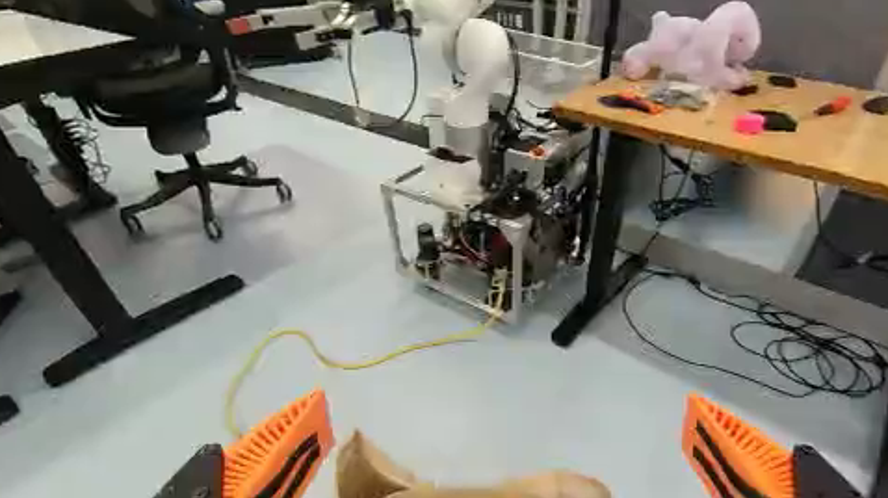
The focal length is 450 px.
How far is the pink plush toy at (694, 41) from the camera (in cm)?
98.3
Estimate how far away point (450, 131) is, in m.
1.121
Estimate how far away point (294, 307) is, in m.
1.506
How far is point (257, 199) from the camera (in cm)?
211.2
